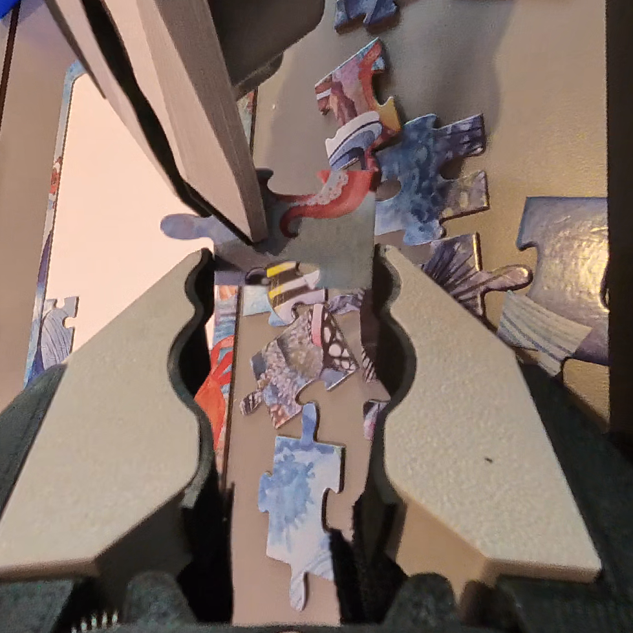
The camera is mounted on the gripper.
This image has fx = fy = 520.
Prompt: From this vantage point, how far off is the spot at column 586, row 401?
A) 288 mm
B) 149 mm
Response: B

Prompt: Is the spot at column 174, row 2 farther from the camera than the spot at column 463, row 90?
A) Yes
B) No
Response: B

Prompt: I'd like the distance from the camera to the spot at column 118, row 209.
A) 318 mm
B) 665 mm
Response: A

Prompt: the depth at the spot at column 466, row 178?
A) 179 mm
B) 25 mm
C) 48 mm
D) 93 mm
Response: A

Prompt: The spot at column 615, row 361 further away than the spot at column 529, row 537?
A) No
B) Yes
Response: B

